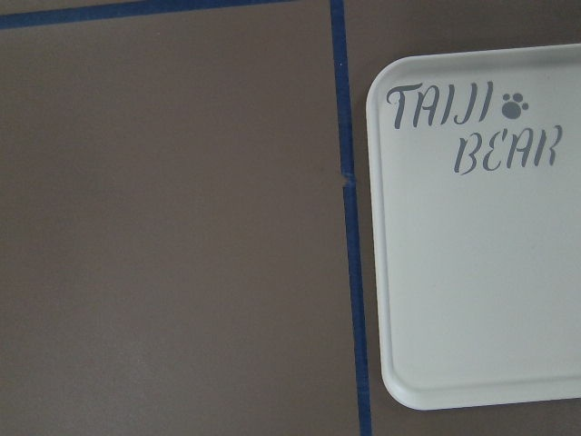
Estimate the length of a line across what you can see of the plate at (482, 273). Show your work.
Real size ~ 27.2 cm
Opposite edges: (471, 52), (492, 404)
Apparent size = sqrt((492 - 471)**2 + (404 - 52)**2) = 353 px
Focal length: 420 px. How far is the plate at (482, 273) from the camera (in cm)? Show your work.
Distance = focal length * real size / apparent size = 420 * 27.2 / 353 = 32.4 cm
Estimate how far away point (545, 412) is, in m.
0.34
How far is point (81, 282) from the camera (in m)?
0.33
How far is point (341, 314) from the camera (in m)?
0.33
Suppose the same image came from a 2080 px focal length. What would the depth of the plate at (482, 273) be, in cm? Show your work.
Distance = focal length * real size / apparent size = 2080 * 27.2 / 353 = 160.3 cm
